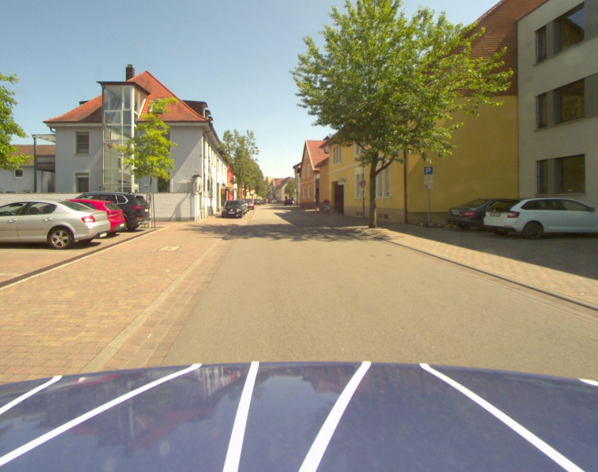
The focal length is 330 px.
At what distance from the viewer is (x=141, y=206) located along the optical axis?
13.7 m

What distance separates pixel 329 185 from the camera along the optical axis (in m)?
36.0

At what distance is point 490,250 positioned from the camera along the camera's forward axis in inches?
428

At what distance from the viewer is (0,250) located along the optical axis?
8852 millimetres

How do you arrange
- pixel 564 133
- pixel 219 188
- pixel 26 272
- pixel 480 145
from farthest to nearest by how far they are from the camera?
pixel 219 188 → pixel 480 145 → pixel 564 133 → pixel 26 272

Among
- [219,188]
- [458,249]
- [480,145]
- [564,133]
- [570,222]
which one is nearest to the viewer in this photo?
[458,249]

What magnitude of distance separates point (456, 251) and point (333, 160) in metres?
24.3

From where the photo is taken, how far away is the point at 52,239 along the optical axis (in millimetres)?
8599

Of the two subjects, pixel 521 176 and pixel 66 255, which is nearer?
pixel 66 255

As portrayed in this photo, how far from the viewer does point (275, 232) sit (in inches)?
625

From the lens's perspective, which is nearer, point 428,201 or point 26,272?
point 26,272

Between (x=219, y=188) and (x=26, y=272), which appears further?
(x=219, y=188)

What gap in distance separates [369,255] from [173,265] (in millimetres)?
5402

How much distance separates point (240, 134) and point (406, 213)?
1712 cm

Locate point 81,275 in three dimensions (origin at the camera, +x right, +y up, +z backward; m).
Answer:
(-4.68, -0.86, -6.62)

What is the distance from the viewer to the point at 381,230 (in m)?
16.6

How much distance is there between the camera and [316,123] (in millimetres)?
17237

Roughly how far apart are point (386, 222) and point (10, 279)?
62.7ft

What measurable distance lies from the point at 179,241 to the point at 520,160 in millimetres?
18082

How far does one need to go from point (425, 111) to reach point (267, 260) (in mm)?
11118

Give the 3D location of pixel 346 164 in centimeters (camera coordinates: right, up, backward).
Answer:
(395, 640, -2952)

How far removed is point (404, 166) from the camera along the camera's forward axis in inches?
741

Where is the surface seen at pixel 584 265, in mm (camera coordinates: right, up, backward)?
(6547, -615, -8818)
